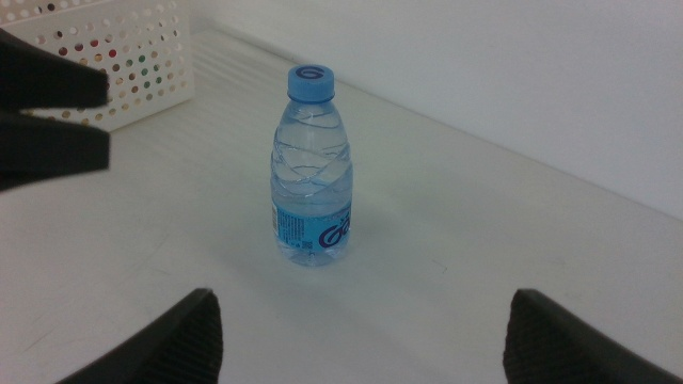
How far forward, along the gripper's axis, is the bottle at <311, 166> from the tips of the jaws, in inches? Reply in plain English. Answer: Measured along the approach axis, the fingertips are short of the bottle at <311, 166> by 9.0 inches.
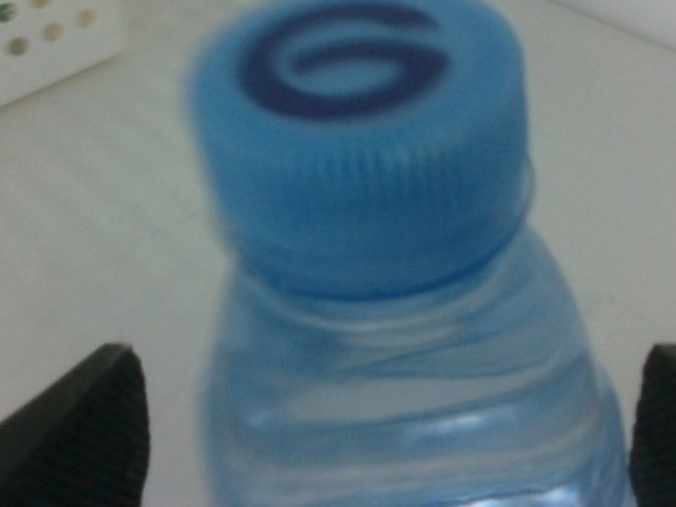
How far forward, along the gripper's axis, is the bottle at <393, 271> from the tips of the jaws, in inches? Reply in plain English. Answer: Measured along the approach axis, the fingertips are short of the bottle at <393, 271> by 6.2 inches.
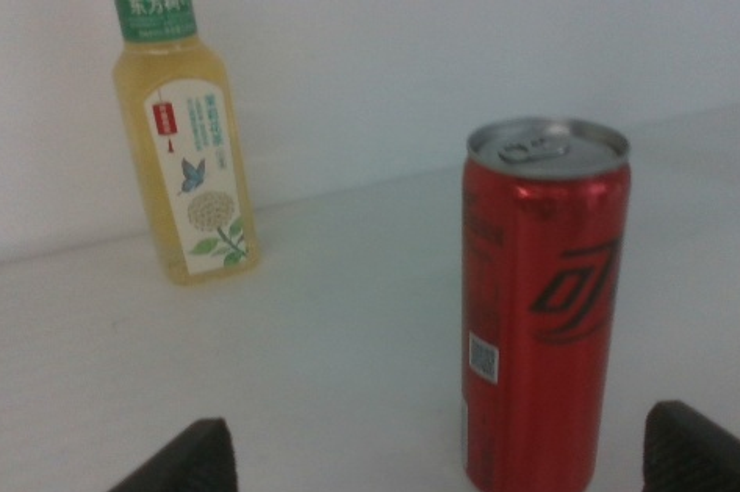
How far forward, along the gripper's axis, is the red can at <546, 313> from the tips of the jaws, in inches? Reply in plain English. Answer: Measured along the approach axis, the fingertips are short of the red can at <546, 313> by 4.5 inches.
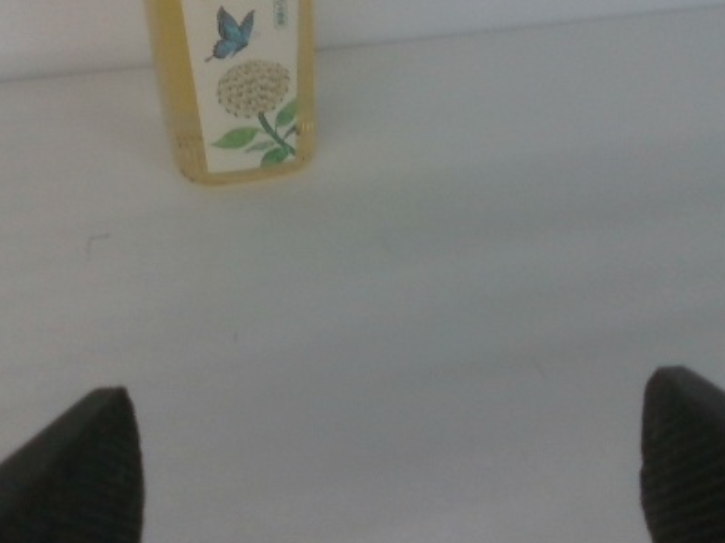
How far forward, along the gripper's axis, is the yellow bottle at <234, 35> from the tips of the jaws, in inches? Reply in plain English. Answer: Measured along the approach axis, the fingertips are short of the yellow bottle at <234, 35> by 8.4 inches.
